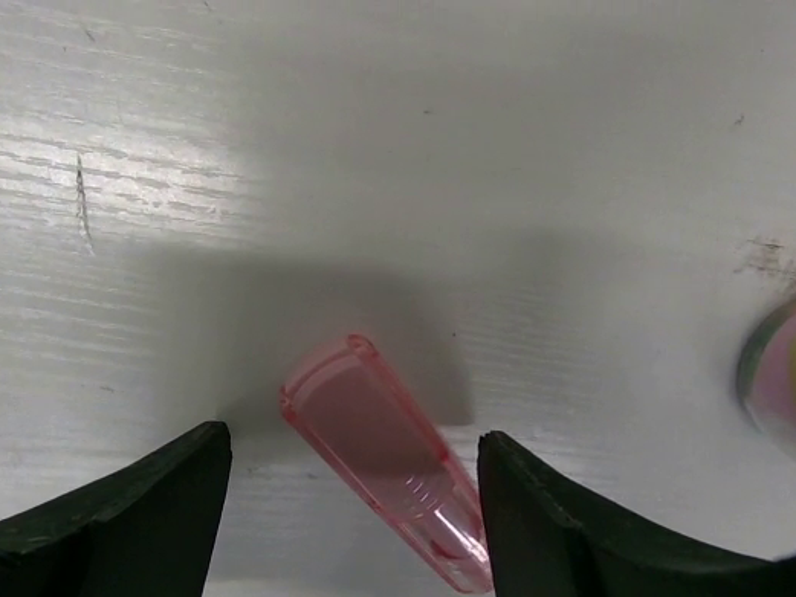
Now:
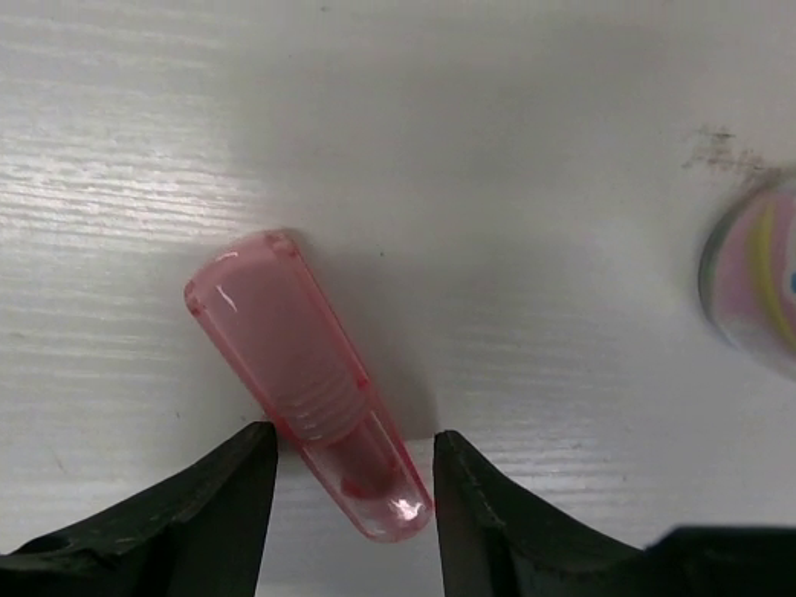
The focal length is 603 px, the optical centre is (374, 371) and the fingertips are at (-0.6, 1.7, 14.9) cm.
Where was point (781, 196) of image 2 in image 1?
out of view
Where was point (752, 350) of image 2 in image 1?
[781, 442]
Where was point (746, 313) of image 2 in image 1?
[784, 415]
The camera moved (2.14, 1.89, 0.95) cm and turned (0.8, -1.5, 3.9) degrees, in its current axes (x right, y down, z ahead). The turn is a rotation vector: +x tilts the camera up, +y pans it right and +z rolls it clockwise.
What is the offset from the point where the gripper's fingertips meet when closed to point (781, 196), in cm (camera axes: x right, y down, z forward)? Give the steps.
In image 1: out of view, so can't triangulate
Depth ≈ 13.2 cm
Right of the camera ≈ 9.1 cm
Down from the camera ≈ -3.9 cm
Offset = (right, down, depth) − fingertips = (9.1, -3.9, 13.2) − (-0.6, 1.7, 14.9) = (9.7, -5.6, -1.7) cm
Between the fingers? no
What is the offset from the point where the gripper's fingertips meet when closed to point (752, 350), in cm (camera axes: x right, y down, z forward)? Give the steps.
In image 1: (781, 442)
Lens distortion: small
Without the rotation = (781, 442) rotated by (-0.8, 1.5, -3.9) degrees = (809, 423)
Parallax in y = 423 − 350 = 73 px
Pixels from centre = 423 − 371 = 52 px
Depth = (focal length × move down − pixels from centre × move ahead) ÷ parallax = (603 × 1.89 − 52 × 0.95) ÷ 73 = (1139.67 − 49.4) ÷ 73 = 1090.27 ÷ 73 = 14.9 cm
Right of the camera ≈ 9.5 cm
Down from the camera ≈ -0.5 cm
Offset = (right, down, depth) − fingertips = (9.5, -0.5, 14.9) − (-0.6, 1.7, 14.9) = (10.1, -2.2, 0.0) cm
Between the fingers? no
